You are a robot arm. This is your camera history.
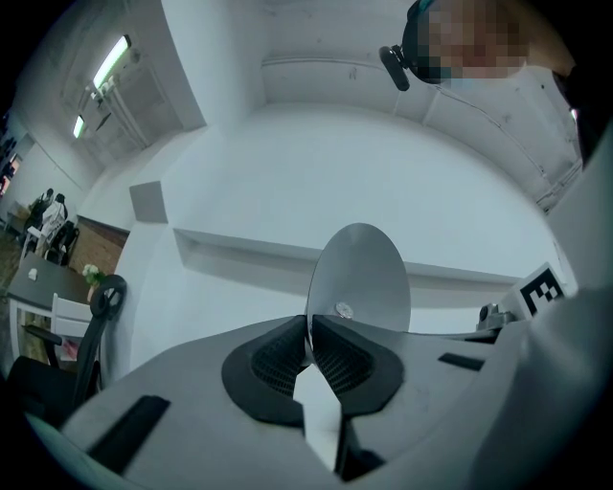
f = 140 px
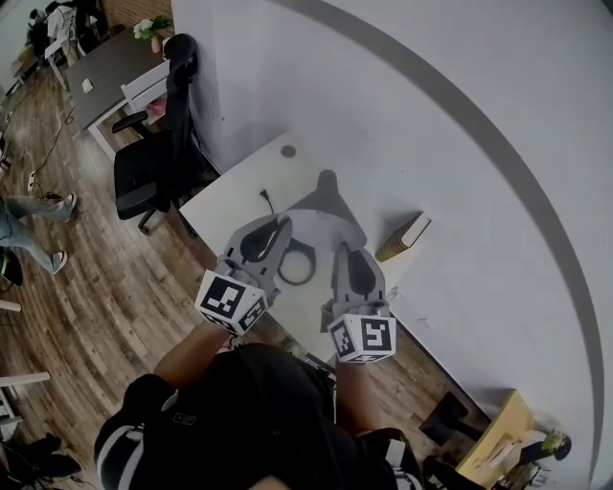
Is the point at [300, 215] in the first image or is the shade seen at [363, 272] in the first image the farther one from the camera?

Between the point at [300, 215] in the first image and the shade seen at [363, 272] in the first image, the more distant from the lens is the point at [300, 215] in the first image.

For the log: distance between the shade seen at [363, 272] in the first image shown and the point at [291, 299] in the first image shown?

The Euclidean distance from the shade seen at [363, 272] in the first image shown to the point at [291, 299] in the first image shown measures 47.7 centimetres.

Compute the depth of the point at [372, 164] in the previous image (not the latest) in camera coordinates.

The point at [372, 164] in the previous image (not the latest) is at a depth of 67.2 centimetres.

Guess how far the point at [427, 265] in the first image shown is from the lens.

Measured from the camera, the point at [427, 265] in the first image shown is 45.9 centimetres away.

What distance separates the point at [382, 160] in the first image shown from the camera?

The z-distance from the camera to the point at [382, 160] in the first image shown is 69.2 centimetres.

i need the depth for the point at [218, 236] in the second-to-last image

Seen from the camera, the point at [218, 236] in the second-to-last image lies at a depth of 53.4 centimetres.

